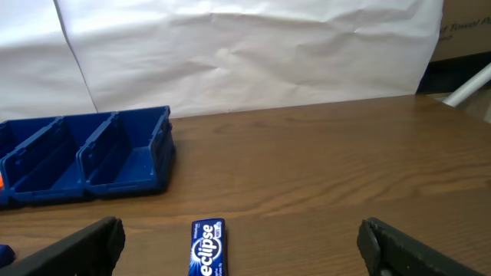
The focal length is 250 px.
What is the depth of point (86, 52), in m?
0.526
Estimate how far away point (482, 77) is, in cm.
73.6
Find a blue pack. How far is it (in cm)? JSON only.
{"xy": [209, 241], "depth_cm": 26.9}
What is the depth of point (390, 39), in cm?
58.0
